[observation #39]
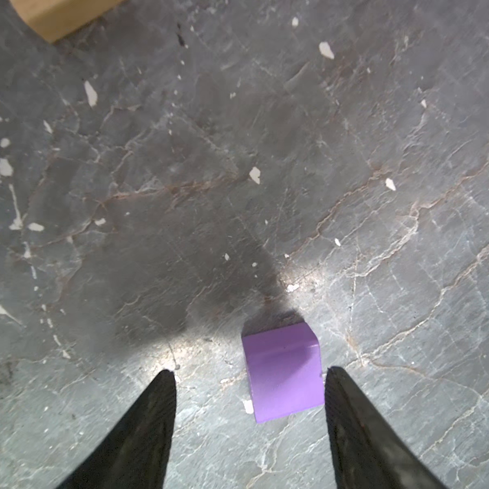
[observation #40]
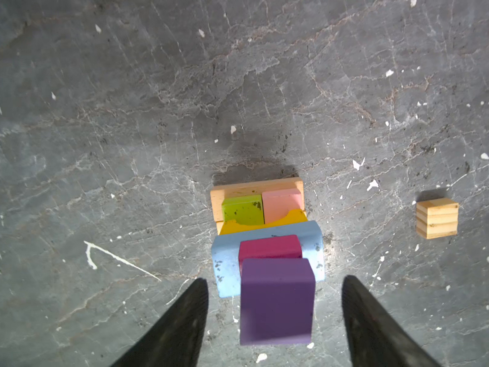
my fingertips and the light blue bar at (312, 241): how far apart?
3.2 centimeters
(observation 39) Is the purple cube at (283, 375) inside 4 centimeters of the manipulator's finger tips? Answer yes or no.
yes
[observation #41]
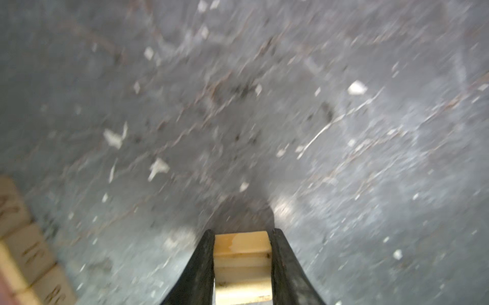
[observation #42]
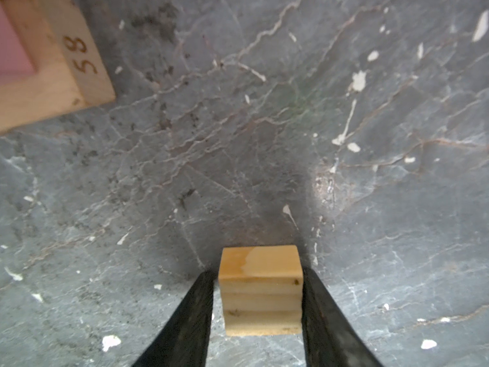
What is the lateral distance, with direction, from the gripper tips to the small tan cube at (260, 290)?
right 0.2 centimeters
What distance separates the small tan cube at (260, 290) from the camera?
8.0 centimeters
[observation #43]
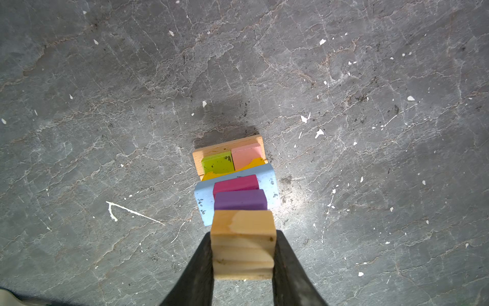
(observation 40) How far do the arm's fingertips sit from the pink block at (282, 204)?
6.6 centimeters
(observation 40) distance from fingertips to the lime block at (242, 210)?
6.6 centimeters
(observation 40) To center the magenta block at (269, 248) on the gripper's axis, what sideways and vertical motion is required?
left 0.2 centimeters and up 1.4 centimeters
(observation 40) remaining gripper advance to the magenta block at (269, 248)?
1.2 centimeters
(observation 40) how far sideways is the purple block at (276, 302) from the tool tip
right 0.1 centimeters
